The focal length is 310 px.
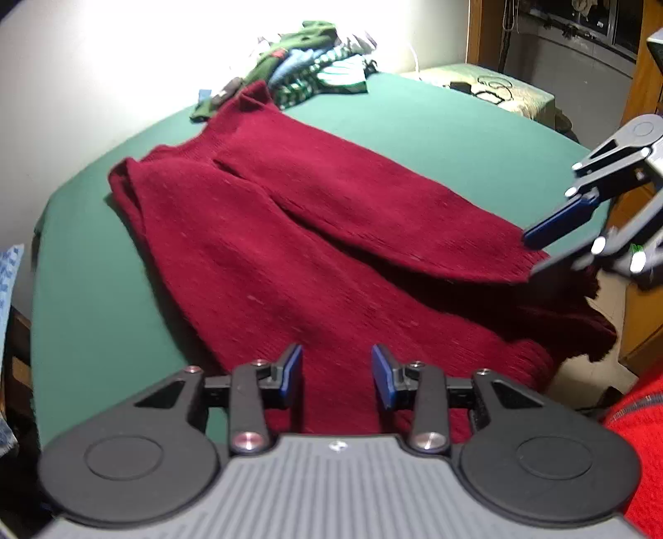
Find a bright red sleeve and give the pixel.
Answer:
[650, 447]

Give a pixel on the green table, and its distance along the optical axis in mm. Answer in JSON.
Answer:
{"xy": [104, 299], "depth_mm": 230}

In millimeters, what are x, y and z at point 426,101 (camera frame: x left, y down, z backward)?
(-143, -297, -456)

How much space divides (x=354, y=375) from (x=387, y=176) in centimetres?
19.6

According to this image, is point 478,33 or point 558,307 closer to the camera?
point 558,307

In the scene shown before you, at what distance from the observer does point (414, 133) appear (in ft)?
1.23

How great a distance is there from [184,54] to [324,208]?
0.59 metres

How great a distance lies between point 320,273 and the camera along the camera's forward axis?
0.709 ft

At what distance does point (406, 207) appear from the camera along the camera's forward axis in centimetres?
25.5

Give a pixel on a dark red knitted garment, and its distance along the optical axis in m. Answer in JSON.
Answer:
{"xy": [315, 249], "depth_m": 0.230}

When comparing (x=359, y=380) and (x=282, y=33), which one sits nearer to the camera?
(x=359, y=380)

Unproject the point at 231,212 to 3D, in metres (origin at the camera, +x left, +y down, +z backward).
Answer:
(0.098, -0.055, -0.254)

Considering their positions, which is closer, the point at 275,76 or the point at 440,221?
the point at 440,221

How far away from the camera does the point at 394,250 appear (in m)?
0.22

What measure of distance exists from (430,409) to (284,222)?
0.675 ft

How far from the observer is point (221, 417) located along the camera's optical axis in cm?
16.2

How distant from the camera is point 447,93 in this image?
489mm

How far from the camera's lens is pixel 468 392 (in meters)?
0.09

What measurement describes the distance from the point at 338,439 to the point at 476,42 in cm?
171.5

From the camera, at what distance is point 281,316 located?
19.2cm
